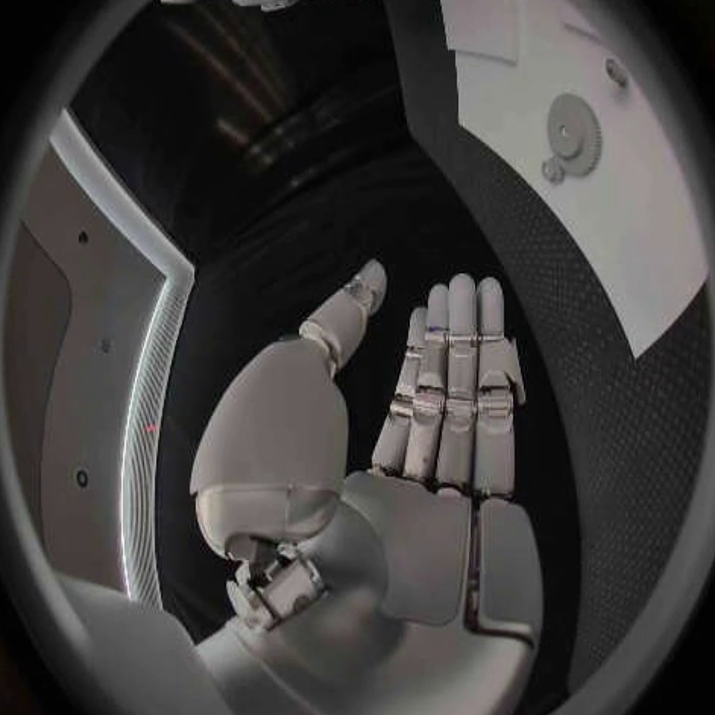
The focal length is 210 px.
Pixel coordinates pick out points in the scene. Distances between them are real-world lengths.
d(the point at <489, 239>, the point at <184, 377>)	163.5cm
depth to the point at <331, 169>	110.2cm
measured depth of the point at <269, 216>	124.0cm
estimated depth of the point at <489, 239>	29.5cm
